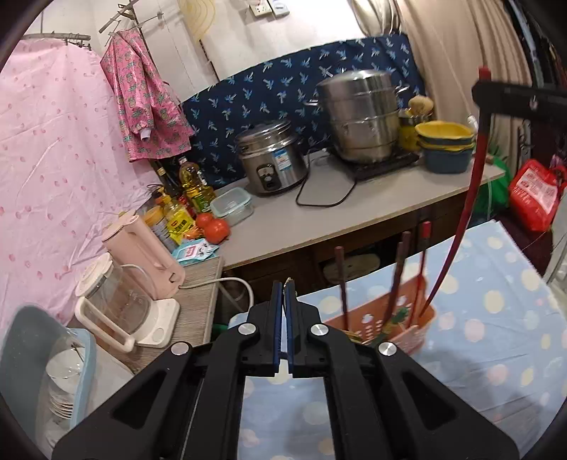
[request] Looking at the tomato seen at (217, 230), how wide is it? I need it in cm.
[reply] around 9 centimeters
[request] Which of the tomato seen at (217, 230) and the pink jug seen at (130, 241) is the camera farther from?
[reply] the tomato
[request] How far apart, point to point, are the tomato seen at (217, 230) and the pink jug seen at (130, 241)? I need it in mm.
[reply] around 303 millimeters
